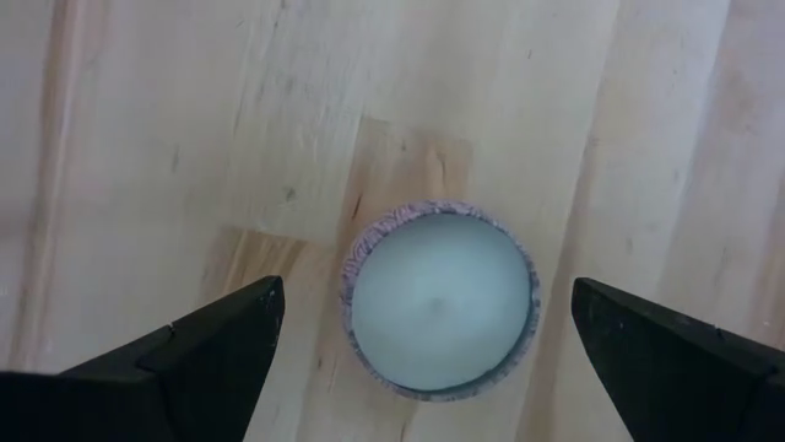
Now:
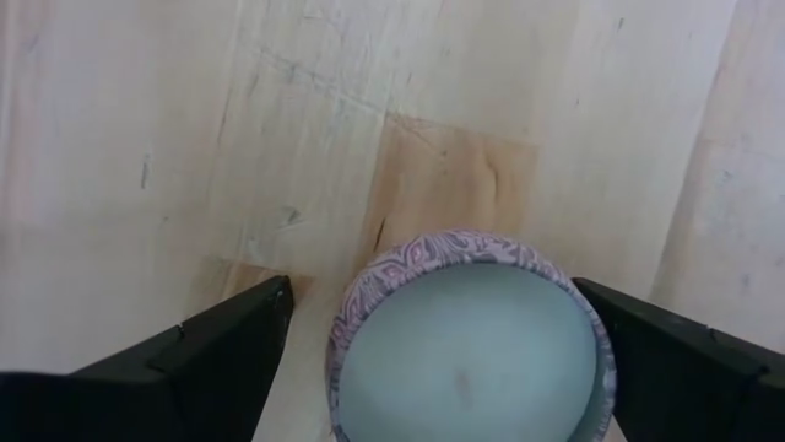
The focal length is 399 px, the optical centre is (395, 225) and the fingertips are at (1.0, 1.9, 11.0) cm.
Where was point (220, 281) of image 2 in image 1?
[233, 245]
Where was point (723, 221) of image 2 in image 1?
[609, 198]
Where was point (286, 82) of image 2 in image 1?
[285, 92]
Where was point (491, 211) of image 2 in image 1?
[440, 190]
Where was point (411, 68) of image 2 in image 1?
[379, 84]
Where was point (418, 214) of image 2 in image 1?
[386, 192]
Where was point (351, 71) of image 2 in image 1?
[334, 86]
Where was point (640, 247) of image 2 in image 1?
[551, 218]
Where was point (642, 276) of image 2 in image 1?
[554, 239]
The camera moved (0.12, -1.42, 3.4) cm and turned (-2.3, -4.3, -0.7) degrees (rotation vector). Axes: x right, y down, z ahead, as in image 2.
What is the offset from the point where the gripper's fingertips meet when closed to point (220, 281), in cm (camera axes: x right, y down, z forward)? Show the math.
Match in image 1: (233, 245)
Lens distortion: small
With the camera's turn undone = (233, 245) rotated by (2.3, 4.3, 0.7) degrees = (267, 227)
Disparity in y = 227 − 281 = -54 px
Pixels from centre = 227 − 225 = 2 px
Depth = (focal length × move down − pixels from centre × move ahead) / disparity = (399 × (-1.42) − 2 × 3.4) / (-54) = (-566.58 − 6.8) / (-54) = -573.38 / (-54) = 10.6 cm
Right of the camera = (x − centre x) × depth / focal length = (220 − 395) × 10.6 / 399 = -4.6 cm
Down from the camera = (y − centre y) × depth / focal length = (281 − 225) × 10.6 / 399 = 1.5 cm
From the fingertips = (right, down, depth) − fingertips = (-4.6, 1.5, 10.6) − (1.0, 1.9, 11.0) = (-5.6, -0.4, -0.4) cm
If I closed now, would that point be between the fingertips? no
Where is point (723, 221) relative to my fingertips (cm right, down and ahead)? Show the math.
Match in image 1: (609, 198)
Lens distortion: small
With the camera's turn undone = (609, 198) rotated by (2.3, 4.3, 0.7) degrees = (651, 183)
Disparity in x = 651 − 723 = -72 px
Pixels from centre = 651 − 395 = 256 px
Depth = (focal length × move right − pixels from centre × move ahead) / disparity = (399 × 0.12 − 256 × 3.4) / (-72) = (47.88 − 870.4) / (-72) = -822.52 / (-72) = 11.4 cm
Right of the camera = (x − centre x) × depth / focal length = (723 − 395) × 11.4 / 399 = 9.4 cm
Down from the camera = (y − centre y) × depth / focal length = (221 − 225) × 11.4 / 399 = -0.1 cm
From the fingertips = (right, down, depth) − fingertips = (9.4, -0.1, 11.4) − (1.0, 1.9, 11.0) = (8.4, -2.0, 0.4) cm
If I closed now, would that point be between the fingertips? no
